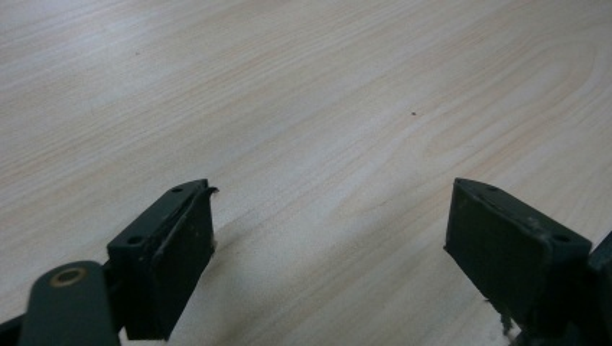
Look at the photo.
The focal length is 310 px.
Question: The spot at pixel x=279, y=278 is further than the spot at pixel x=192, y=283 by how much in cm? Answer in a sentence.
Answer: The spot at pixel x=279, y=278 is more remote from the camera than the spot at pixel x=192, y=283 by 2.9 cm.

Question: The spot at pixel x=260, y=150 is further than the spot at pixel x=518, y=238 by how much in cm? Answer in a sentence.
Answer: The spot at pixel x=260, y=150 is more remote from the camera than the spot at pixel x=518, y=238 by 6.1 cm.

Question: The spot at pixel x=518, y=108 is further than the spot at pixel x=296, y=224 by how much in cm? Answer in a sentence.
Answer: The spot at pixel x=518, y=108 is more remote from the camera than the spot at pixel x=296, y=224 by 3.2 cm.

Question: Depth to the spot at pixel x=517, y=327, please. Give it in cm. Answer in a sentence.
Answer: The spot at pixel x=517, y=327 appears at a camera distance of 10.0 cm.

